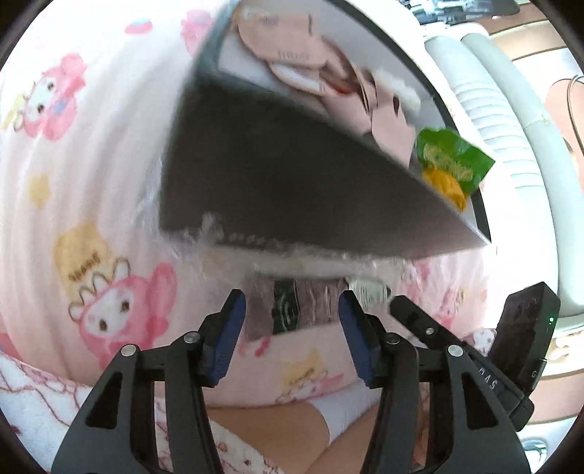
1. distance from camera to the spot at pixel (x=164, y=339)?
About 113 mm
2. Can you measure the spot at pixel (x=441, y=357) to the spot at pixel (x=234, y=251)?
About 129 mm
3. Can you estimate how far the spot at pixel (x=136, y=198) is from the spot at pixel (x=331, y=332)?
About 173 mm
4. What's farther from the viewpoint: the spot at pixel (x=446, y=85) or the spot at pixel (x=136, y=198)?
The spot at pixel (x=446, y=85)
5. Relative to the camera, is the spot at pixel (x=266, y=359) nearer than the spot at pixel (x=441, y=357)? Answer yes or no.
No
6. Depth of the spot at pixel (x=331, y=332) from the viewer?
About 174 mm
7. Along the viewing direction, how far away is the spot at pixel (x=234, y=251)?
About 143 mm
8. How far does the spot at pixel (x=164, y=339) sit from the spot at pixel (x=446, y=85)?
About 931 mm
